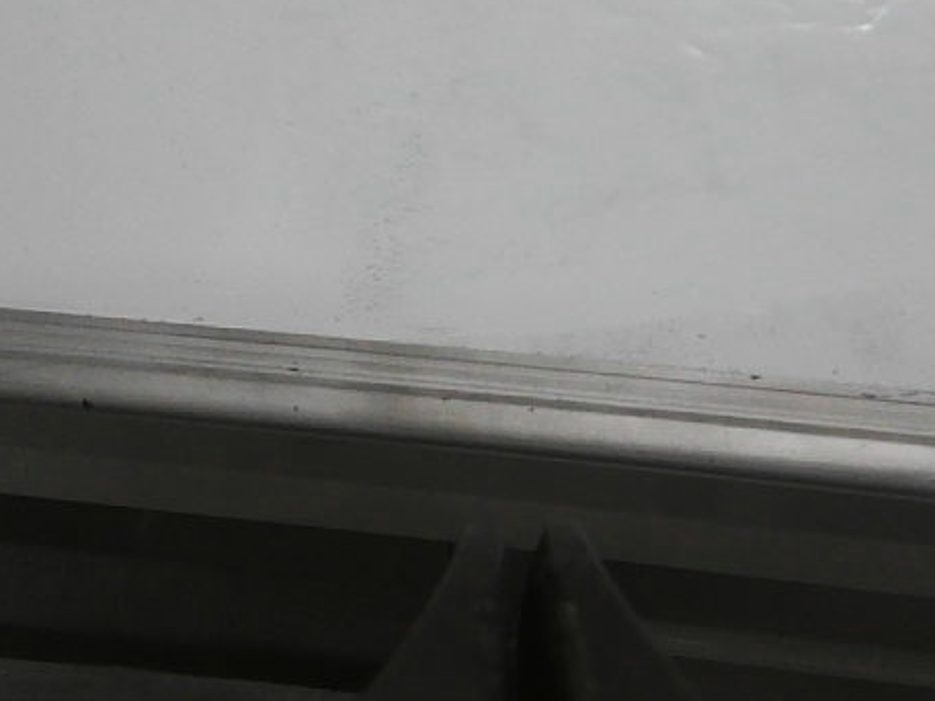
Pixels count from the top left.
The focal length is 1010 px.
Operator: how should u move the fingers to reach the board located at (378, 103) (side, height, depth)
A) right 2.9cm, up 3.7cm and forward 12.2cm
B) left 2.9cm, down 3.7cm and forward 12.2cm
C) left 2.9cm, up 3.7cm and forward 12.2cm
D) right 2.9cm, down 3.7cm and forward 12.2cm
Robot: C) left 2.9cm, up 3.7cm and forward 12.2cm
